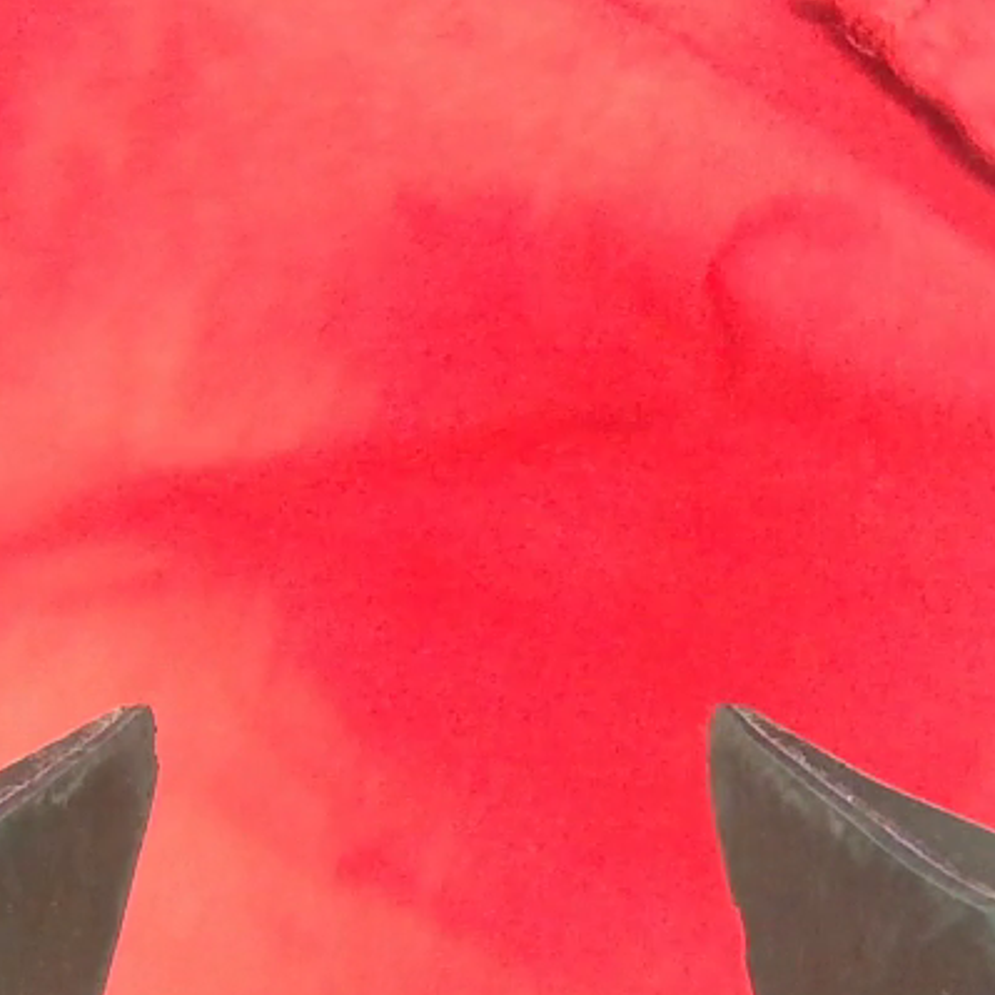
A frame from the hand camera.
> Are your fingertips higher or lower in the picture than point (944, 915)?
Higher.
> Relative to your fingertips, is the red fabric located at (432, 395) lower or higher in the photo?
Higher.
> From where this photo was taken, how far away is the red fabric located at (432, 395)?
About 21.7 cm.
